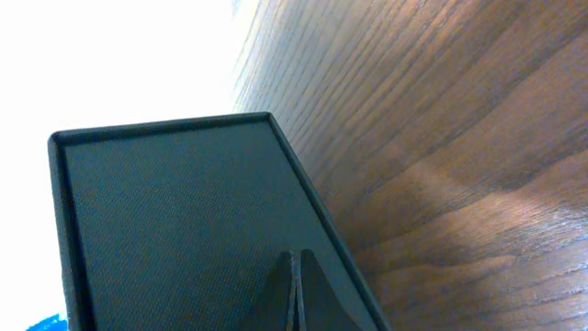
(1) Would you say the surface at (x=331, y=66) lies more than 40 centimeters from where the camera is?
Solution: Nope.
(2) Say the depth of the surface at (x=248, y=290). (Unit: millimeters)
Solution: ~87 millimeters.
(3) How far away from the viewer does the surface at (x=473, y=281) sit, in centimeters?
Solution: ~11.8 centimeters.
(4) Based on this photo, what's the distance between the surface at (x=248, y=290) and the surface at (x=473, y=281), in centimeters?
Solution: ~9.2 centimeters.
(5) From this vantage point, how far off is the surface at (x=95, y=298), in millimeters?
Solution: ~74 millimeters.
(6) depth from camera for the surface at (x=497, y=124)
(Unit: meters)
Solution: ~0.104 meters.
